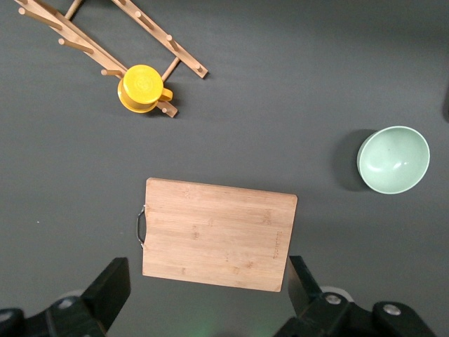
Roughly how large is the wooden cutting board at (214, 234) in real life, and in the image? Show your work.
Physical span: about 32.2 cm
Endpoints: (147, 227), (288, 243)
Span in pixels = sqrt((288 - 147)^2 + (243 - 227)^2) = 142 px
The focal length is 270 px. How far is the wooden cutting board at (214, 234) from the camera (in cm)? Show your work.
Distance from the camera = focal length * physical span / span in pixels = 270 * 32.2 / 142 = 61.2 cm
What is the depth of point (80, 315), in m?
0.10
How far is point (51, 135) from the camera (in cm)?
58.7
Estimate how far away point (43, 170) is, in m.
0.60
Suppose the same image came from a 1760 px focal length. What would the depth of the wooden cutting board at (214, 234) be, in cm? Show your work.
Distance from the camera = focal length * physical span / span in pixels = 1760 * 32.2 / 142 = 399.1 cm
